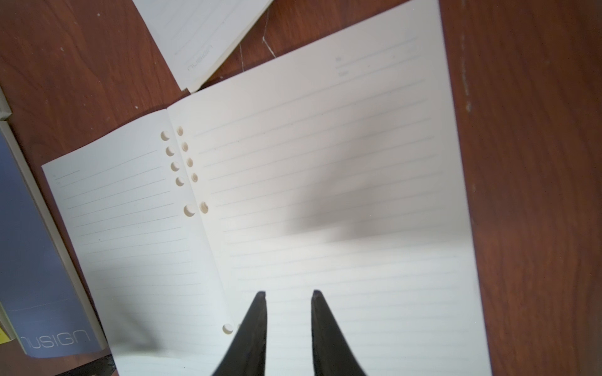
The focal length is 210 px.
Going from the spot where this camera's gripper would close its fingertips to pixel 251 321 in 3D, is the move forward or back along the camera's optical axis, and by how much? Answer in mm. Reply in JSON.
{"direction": "back", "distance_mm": 19}

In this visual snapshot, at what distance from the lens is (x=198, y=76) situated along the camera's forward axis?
12.4 centimetres

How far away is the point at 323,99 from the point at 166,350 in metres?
0.224

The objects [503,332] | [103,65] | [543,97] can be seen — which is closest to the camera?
[543,97]

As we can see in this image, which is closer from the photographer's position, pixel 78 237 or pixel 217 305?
pixel 217 305

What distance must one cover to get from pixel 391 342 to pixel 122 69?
0.232m

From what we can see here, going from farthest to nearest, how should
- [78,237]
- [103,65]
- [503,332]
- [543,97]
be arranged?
[78,237] → [103,65] → [503,332] → [543,97]

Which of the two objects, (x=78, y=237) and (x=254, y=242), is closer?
(x=254, y=242)

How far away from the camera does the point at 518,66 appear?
87 mm

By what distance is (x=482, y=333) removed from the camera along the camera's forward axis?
11.2cm

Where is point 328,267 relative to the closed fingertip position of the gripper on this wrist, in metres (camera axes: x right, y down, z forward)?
(0.020, -0.005, 0.032)

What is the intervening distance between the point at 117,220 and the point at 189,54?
5.14 inches

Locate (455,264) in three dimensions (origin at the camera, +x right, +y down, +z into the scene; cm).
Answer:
(8.4, 3.8, 10.9)

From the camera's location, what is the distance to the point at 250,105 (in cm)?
11.9

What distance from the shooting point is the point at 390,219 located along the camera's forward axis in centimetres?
11.2

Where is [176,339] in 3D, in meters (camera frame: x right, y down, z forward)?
(-0.096, 0.118, 0.174)

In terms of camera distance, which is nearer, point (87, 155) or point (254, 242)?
point (254, 242)

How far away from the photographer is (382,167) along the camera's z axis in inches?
4.27

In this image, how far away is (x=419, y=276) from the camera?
0.375 ft

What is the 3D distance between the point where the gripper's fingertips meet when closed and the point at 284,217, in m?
0.046

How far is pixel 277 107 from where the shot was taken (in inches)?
4.55

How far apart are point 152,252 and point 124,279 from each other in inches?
1.75

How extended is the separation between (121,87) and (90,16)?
4.5 cm

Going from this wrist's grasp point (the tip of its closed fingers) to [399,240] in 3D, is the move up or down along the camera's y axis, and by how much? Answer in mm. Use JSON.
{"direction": "up", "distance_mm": 23}

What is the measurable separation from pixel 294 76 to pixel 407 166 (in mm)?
72

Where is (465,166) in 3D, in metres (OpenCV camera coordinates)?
(0.081, -0.009, 0.099)

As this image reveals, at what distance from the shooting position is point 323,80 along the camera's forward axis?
10.7cm
